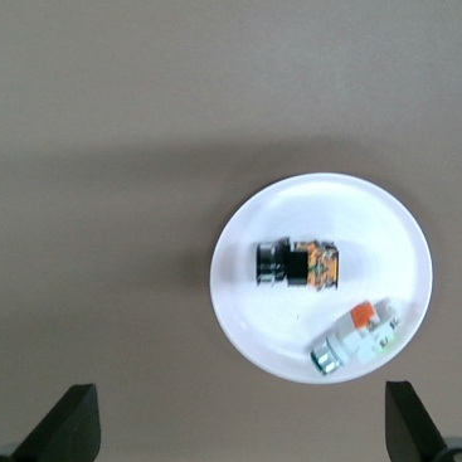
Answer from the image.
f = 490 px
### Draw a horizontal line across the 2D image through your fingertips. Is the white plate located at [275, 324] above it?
Yes.

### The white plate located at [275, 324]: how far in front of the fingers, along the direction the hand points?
26.2 cm.

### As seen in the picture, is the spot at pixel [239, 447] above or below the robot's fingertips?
Below.

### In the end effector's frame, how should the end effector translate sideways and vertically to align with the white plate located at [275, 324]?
1.5 cm right; 6.9 cm down.

